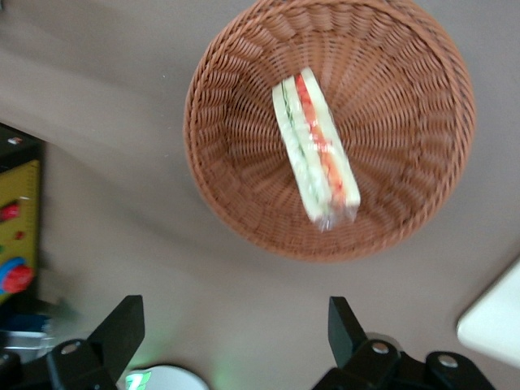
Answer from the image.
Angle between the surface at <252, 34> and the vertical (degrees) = 27°
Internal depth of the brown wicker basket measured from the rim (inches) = 1.8 in
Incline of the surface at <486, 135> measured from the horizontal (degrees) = 0°
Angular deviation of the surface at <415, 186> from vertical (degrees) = 34°
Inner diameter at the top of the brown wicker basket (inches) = 10.9 in
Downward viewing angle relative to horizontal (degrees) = 63°
